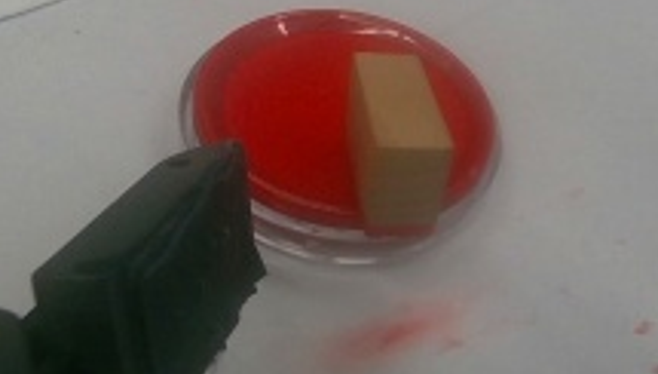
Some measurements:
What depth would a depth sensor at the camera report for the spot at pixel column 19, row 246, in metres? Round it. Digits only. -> 0.15
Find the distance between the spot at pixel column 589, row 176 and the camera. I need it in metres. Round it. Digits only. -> 0.19
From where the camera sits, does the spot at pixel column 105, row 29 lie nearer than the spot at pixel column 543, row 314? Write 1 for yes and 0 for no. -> 0
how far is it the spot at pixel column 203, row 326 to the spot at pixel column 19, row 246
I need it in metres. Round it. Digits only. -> 0.08
